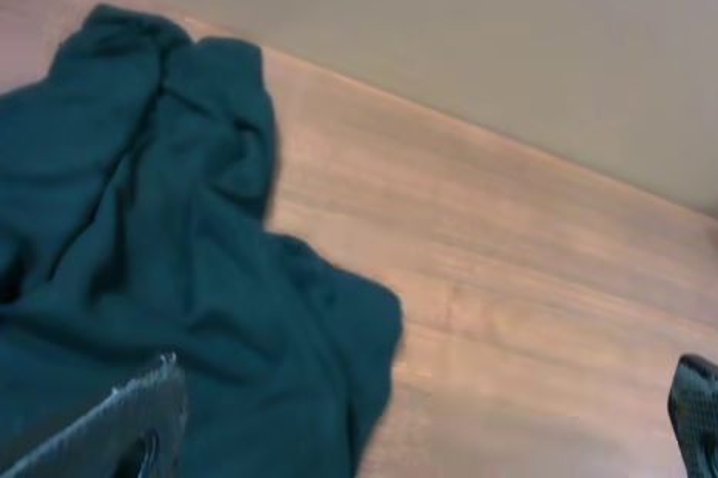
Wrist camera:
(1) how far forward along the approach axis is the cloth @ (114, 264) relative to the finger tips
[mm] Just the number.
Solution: 177
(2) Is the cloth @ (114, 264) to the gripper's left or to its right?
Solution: left
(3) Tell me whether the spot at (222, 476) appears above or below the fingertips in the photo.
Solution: below
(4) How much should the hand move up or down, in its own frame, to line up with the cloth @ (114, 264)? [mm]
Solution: down 91
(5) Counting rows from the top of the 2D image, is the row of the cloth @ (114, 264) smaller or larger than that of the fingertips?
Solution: smaller
